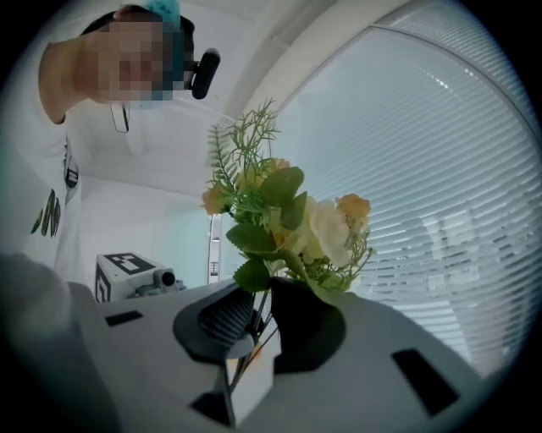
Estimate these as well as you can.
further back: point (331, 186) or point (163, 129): Point (163, 129).
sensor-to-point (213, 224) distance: 2.5 m.
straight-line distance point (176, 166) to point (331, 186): 3.3 m.
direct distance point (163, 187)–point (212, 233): 1.5 m.
